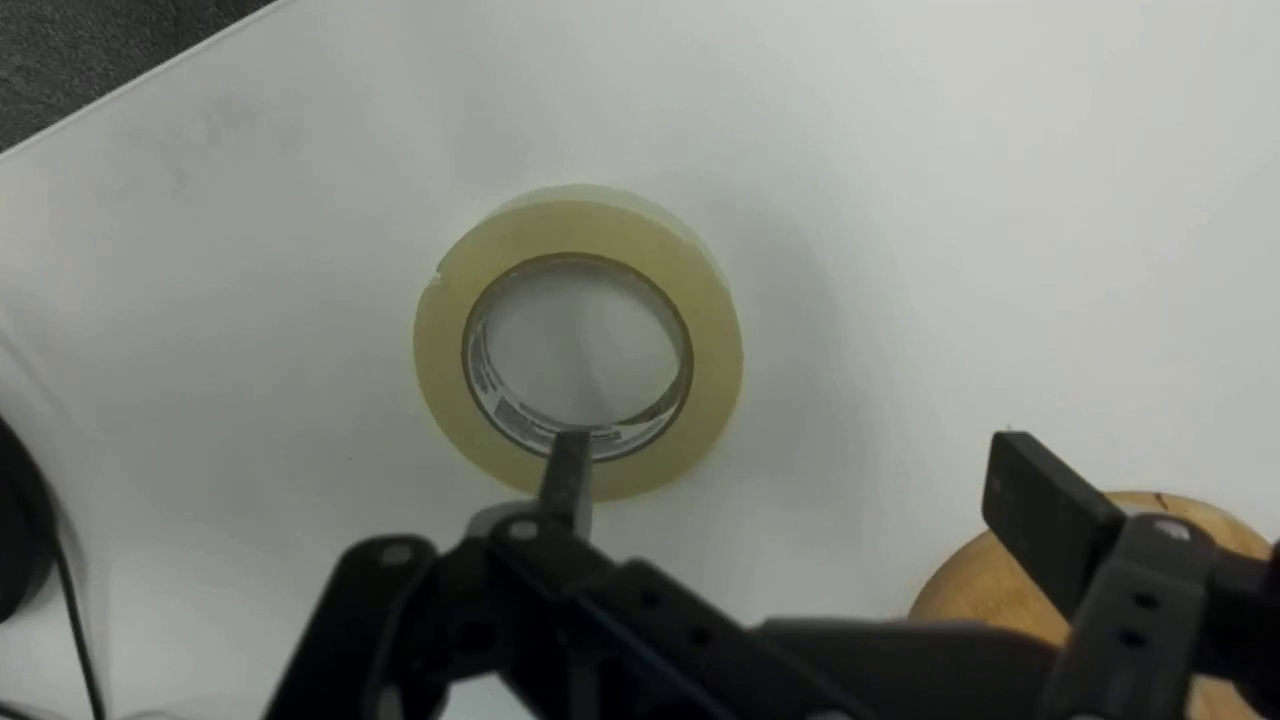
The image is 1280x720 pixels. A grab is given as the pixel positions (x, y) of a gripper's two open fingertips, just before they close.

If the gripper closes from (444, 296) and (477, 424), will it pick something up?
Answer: No

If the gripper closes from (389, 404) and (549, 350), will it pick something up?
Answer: Yes

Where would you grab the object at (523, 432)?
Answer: [[649, 364], [760, 393]]

